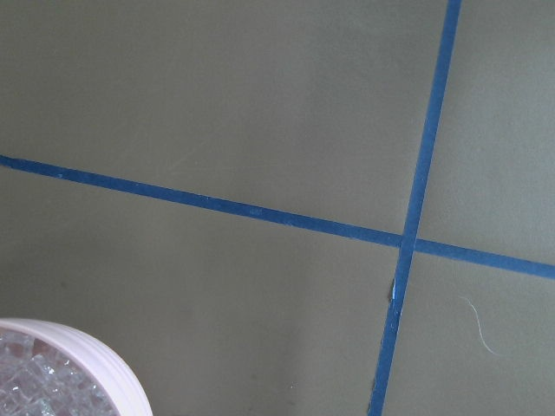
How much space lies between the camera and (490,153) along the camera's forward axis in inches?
12.14

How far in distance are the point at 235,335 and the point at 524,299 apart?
0.222 m

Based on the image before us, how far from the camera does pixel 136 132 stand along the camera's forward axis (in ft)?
1.092

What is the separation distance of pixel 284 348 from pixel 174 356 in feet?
0.288

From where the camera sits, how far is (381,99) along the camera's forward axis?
0.318 meters

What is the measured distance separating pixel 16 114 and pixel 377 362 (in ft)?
1.188

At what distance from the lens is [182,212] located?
326 mm

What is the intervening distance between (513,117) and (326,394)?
258mm

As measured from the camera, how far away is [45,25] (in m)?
0.345

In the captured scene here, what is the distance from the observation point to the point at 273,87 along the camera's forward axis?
0.325 meters

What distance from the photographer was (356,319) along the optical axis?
1.016ft

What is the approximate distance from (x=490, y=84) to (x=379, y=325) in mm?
206

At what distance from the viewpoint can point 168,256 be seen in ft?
1.066

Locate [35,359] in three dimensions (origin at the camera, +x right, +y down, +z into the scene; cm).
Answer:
(-17.6, 11.1, 28.9)

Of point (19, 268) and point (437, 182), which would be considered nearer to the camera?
point (437, 182)

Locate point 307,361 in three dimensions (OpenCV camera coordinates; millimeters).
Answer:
(22, 120, 311)

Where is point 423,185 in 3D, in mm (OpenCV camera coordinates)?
(113, -16, 311)

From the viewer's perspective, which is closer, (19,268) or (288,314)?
(288,314)

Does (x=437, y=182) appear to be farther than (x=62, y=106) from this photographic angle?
No

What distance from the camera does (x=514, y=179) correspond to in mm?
306

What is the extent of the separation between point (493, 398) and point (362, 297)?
121mm
